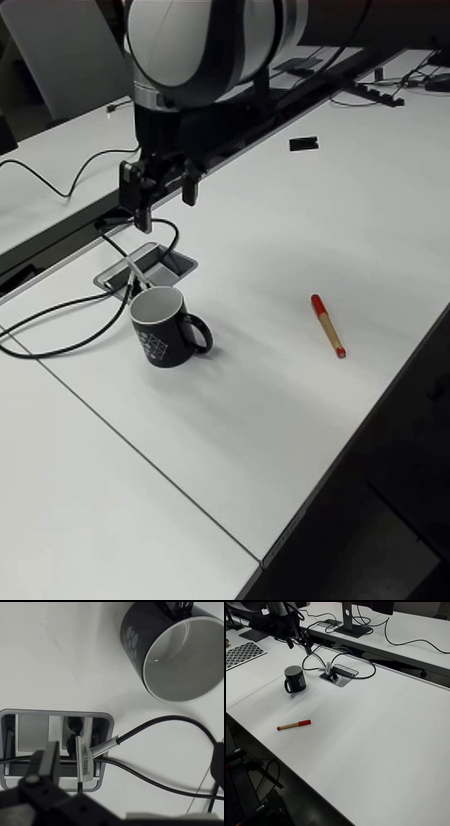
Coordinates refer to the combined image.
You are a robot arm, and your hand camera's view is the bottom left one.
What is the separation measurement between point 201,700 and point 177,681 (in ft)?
0.333

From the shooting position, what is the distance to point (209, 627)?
0.272 metres

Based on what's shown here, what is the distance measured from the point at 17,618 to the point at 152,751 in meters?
0.256

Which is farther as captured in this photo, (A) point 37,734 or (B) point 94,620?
(A) point 37,734

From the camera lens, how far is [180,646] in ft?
1.096

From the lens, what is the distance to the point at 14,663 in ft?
1.064

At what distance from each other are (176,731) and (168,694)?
0.135m

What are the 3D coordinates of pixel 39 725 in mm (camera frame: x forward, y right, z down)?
(375, -99, 16)

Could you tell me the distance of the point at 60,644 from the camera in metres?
0.320

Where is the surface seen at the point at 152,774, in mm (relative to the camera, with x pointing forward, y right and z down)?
(443, 62, 94)

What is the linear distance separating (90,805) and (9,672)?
274 mm

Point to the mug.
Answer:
(140, 638)

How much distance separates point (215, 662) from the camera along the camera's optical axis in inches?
10.92

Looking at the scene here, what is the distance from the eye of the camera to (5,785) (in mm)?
403

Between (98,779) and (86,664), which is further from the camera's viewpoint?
(98,779)

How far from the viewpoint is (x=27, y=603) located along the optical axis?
11.61 inches

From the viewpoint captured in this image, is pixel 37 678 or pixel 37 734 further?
pixel 37 734

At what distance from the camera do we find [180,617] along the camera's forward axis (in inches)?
9.34
